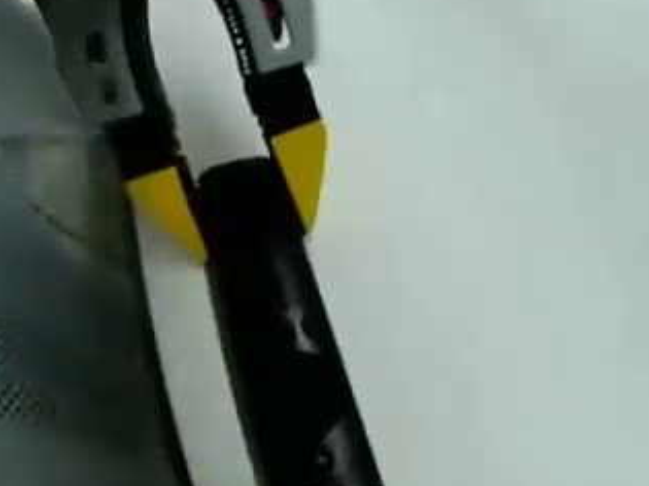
what is distance of the spot at 347,456 to the camera
A rough figure will do.
13 cm or so.
Report the point-to-point distance between the spot at 456,466 and the spot at 425,145. A rough figure will do.
Straight line: 15 cm.
Could you estimate how far the spot at 456,466 is from the camera? A rough figure will do.
Estimated at 14 cm.
How far does the camera sit from the spot at 365,239? A rough figure will do.
Somewhere near 18 cm.
